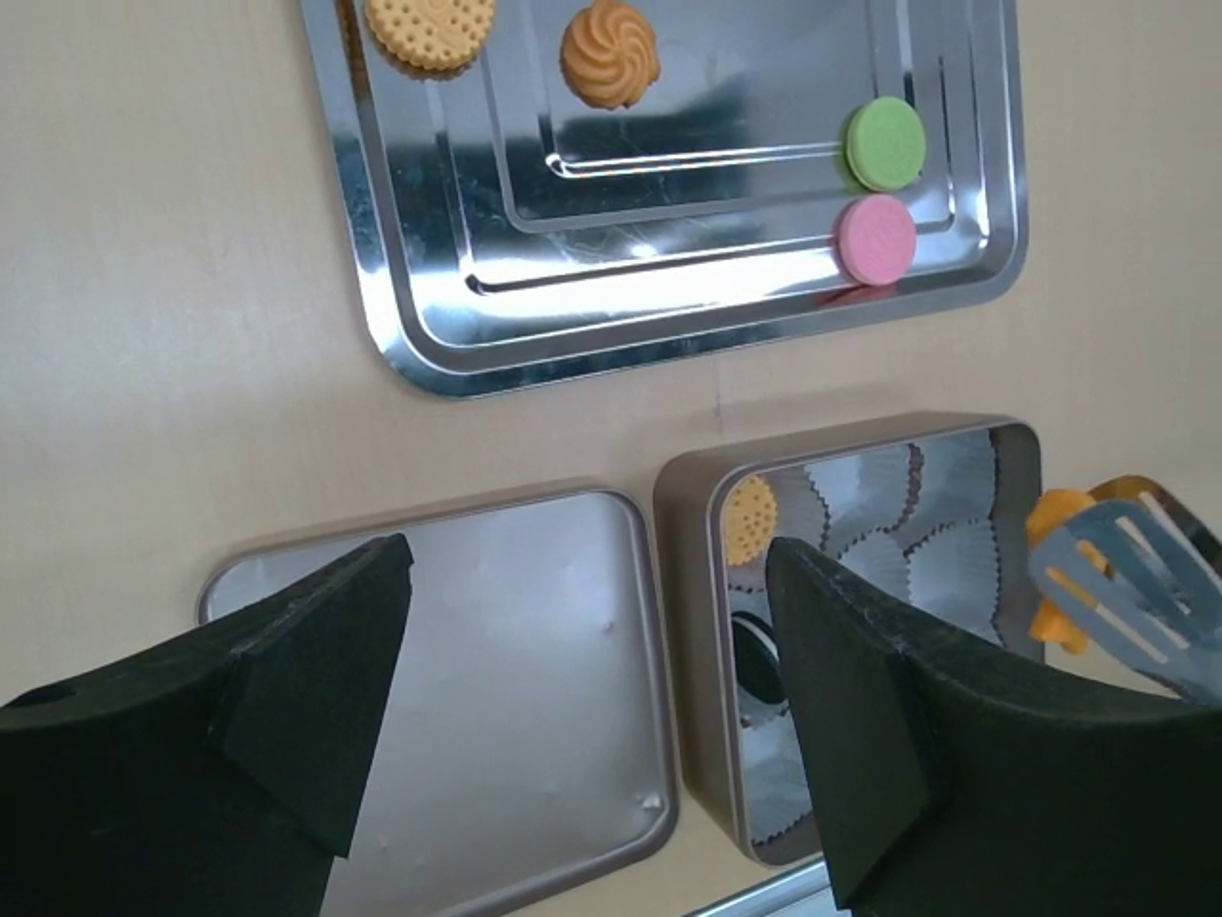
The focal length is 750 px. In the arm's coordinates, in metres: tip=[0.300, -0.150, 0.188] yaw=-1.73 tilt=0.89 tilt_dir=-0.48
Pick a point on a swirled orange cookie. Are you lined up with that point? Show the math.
Swirled orange cookie: pixel (608, 52)
Where the gripper would land, going straight down: (449, 482)
Error right in the image ≈ 0.064 m
Error up in the image ≈ 0.176 m
Image right, in the arm's axes = (cos(yaw), sin(yaw)) = (cos(-1.73), sin(-1.73)) = (-0.159, -0.987)
Image up, in the arm's axes = (-sin(yaw), cos(yaw)) = (0.987, -0.159)
Move = error right × image right + error up × image up = 0.064 × (-0.159, -0.987) + 0.176 × (0.987, -0.159) = (0.164, -0.091) m
Goal = tip + move = (0.300, -0.150) + (0.164, -0.091) = (0.464, -0.241) m
Distance to move = √(0.164² + (-0.091)²) = 0.188 m
Lined up (within 0.02 m)? 0.188 ≥ 0.02, so no
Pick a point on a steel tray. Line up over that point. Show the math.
Steel tray: pixel (545, 237)
Where the gripper would land, going straight down: (449, 482)
Error right in the image ≈ 0.041 m
Error up in the image ≈ 0.104 m
Image right, in the arm's axes = (cos(yaw), sin(yaw)) = (cos(-1.73), sin(-1.73)) = (-0.159, -0.987)
Image up, in the arm's axes = (-sin(yaw), cos(yaw)) = (0.987, -0.159)
Move = error right × image right + error up × image up = 0.041 × (-0.159, -0.987) + 0.104 × (0.987, -0.159) = (0.096, -0.057) m
Goal = tip + move = (0.300, -0.150) + (0.096, -0.057) = (0.396, -0.207) m
Distance to move = √(0.096² + (-0.057)²) = 0.112 m
Lined up before moving (within 0.02 m)? 0.112 ≥ 0.02, so no
